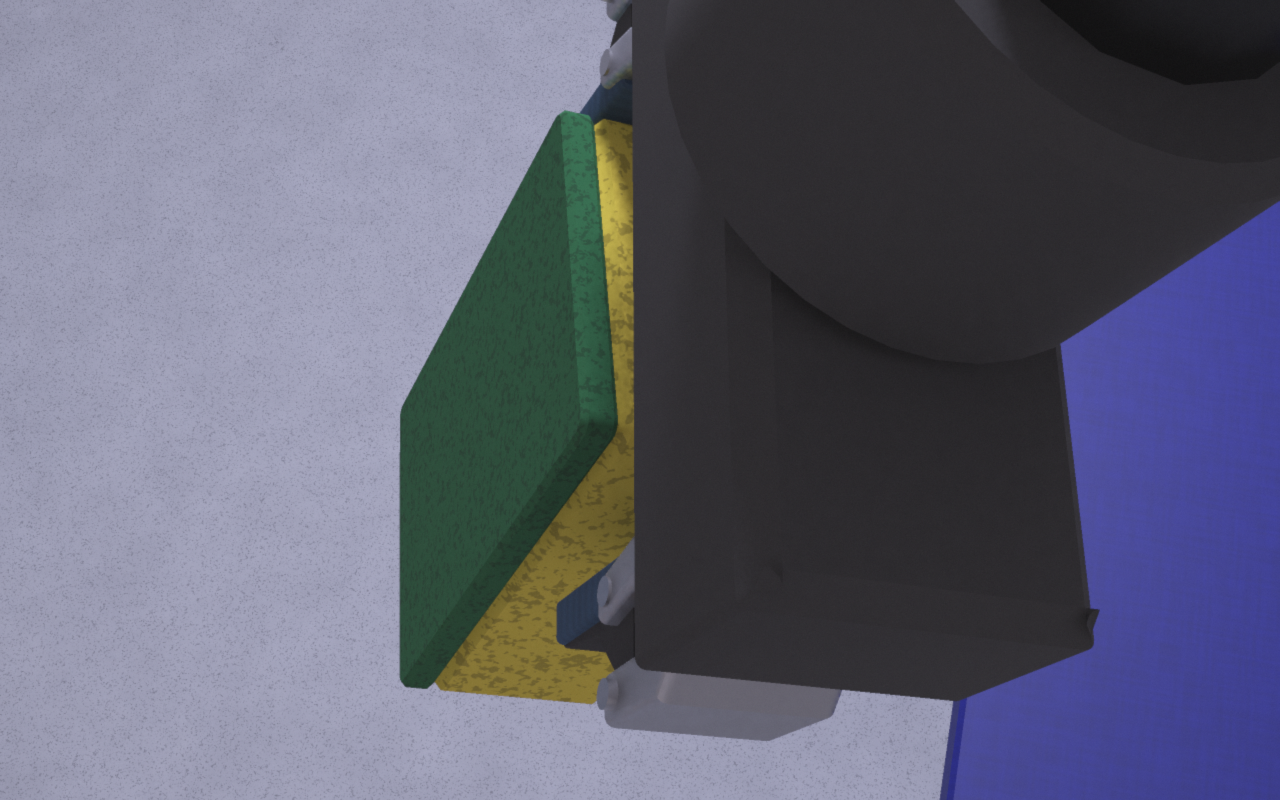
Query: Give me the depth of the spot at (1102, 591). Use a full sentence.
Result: The camera is separated from the spot at (1102, 591) by 23.0 inches.
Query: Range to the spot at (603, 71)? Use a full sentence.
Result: The camera sees the spot at (603, 71) at a depth of 11.1 inches.
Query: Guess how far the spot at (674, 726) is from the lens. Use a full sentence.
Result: The distance from the camera to the spot at (674, 726) is 9.5 inches.
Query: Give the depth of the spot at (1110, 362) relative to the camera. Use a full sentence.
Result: Measured from the camera, the spot at (1110, 362) is 25.0 inches away.
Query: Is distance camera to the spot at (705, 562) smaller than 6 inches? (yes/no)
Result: No
